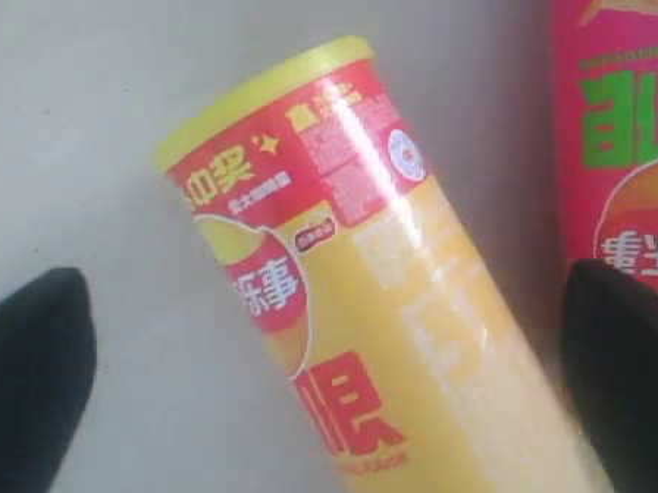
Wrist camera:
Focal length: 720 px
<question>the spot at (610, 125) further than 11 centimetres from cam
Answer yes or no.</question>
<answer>Yes</answer>
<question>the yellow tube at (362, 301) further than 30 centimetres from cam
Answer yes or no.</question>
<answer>No</answer>
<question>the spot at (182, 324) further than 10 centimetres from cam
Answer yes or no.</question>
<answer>Yes</answer>
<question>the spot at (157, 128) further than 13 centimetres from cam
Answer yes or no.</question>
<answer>Yes</answer>
